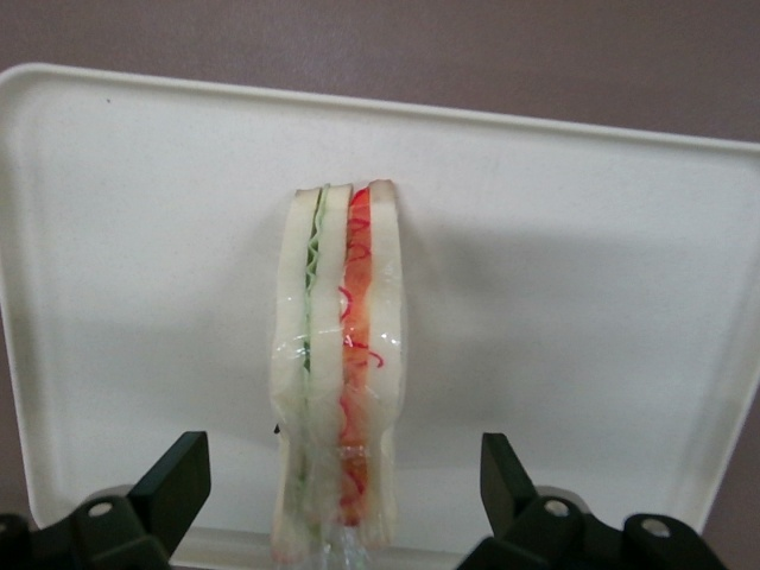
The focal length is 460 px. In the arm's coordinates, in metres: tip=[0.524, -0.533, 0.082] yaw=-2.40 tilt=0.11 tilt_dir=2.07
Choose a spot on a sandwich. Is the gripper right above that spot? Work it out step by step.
Sandwich: at (339, 368)
Where the gripper would land: (349, 438)
Gap right in the picture ≈ -0.003 m
Gap up in the picture ≈ 0.023 m
Picture right, in the arm's axes = (cos(yaw), sin(yaw)) = (cos(-2.40), sin(-2.40)) = (-0.737, -0.675)
Picture up, in the arm's axes = (-sin(yaw), cos(yaw)) = (0.675, -0.737)
Move = gap right · picture right + gap up · picture up = -0.003 · (-0.737, -0.675) + 0.023 · (0.675, -0.737) = (0.018, -0.015) m
Goal = tip + move = (0.524, -0.533) + (0.018, -0.015) = (0.542, -0.548) m
Distance to move = √(0.018² + (-0.015)²) = 0.023 m
Lined up (within 0.02 m)? 0.023 ≥ 0.02, so no
